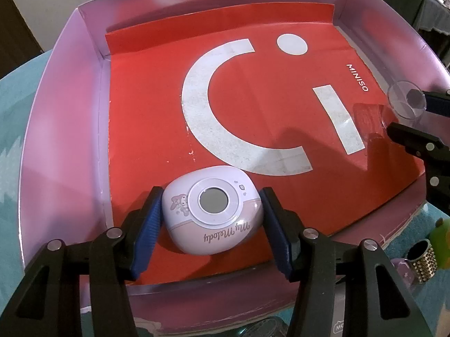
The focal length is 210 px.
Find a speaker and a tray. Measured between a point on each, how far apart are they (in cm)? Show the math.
Speaker: pixel (213, 209), depth ≈ 9.6 cm
Tray: pixel (65, 111), depth ≈ 11.1 cm
Offset in the image plane ≈ 10.6 cm
Depth offset = 11.1 − 9.6 = 1.5 cm
Total distance = √(offset in the image plane² + depth offset²) = √(10.6² + 1.5²) = 10.7 cm
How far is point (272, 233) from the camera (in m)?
0.087
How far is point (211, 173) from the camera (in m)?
0.108
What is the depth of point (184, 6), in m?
0.172
